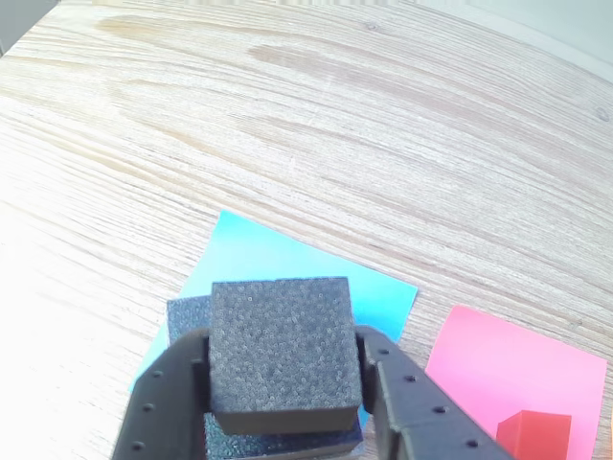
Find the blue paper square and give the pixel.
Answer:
(286,258)

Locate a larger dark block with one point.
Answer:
(192, 320)

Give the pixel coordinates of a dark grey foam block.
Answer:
[279, 350]

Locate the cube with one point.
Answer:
[532,433]

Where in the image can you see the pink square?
[509,369]

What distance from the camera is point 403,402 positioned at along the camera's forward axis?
0.088 metres
